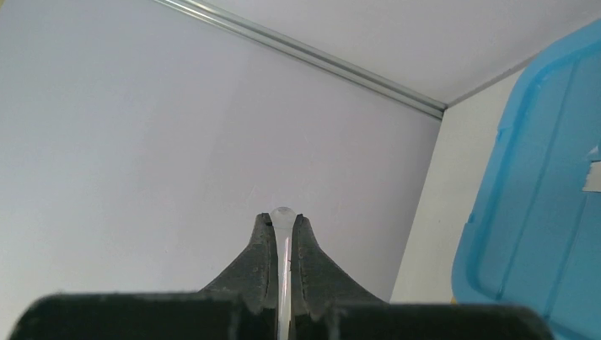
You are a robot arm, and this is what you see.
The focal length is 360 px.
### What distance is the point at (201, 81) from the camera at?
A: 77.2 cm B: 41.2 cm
A

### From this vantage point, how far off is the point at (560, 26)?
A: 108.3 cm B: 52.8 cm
B

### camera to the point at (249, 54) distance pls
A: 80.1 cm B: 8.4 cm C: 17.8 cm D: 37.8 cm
A

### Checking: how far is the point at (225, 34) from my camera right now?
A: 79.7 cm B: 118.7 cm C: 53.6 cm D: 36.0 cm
A

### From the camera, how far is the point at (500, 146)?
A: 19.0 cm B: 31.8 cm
B

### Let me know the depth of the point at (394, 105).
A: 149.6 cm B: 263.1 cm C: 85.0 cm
C

